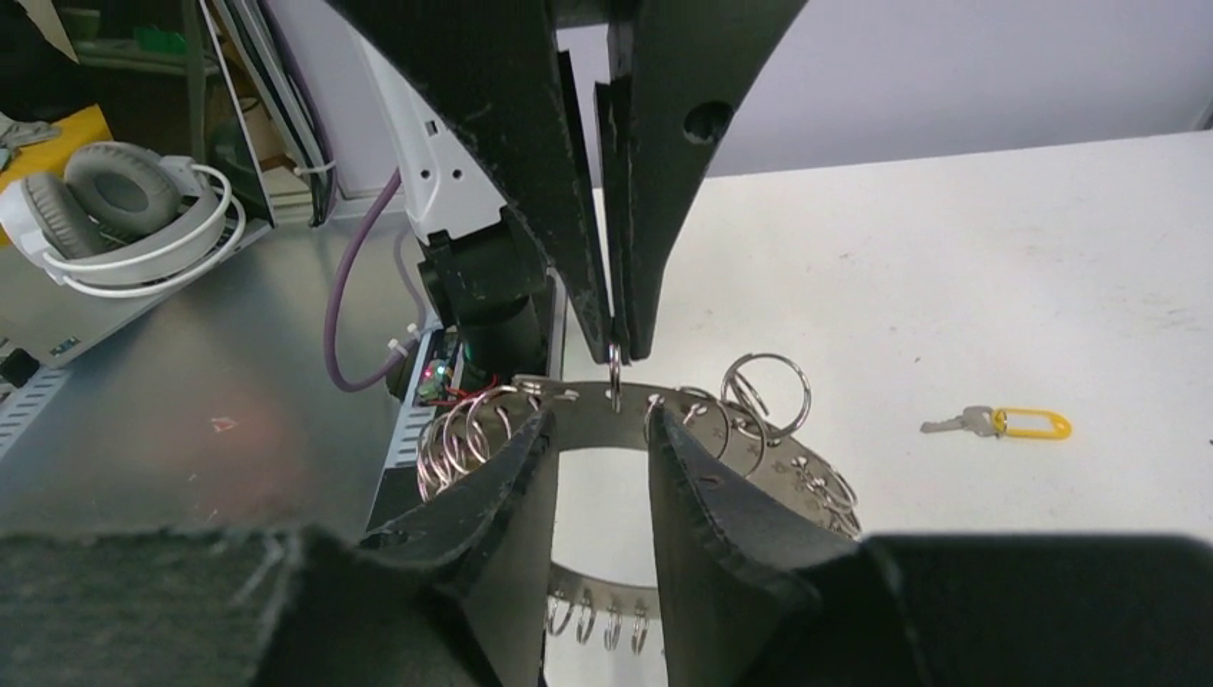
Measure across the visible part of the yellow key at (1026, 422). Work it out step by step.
Real size ≈ 5.2 cm
Endpoints: (993, 421), (1070, 425)
Size in pixels = √((1070 − 993)² + (425 − 421)²) = 77 px
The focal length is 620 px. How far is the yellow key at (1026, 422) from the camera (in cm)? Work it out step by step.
Distance = focal length × real size ÷ size in pixels = 620 × 5.2 ÷ 77 = 41.9 cm
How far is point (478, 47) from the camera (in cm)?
7.8
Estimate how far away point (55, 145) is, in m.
2.077
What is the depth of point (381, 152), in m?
0.703
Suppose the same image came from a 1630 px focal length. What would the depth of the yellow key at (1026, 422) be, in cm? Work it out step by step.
Distance = focal length × real size ÷ size in pixels = 1630 × 5.2 ÷ 77 = 110.1 cm
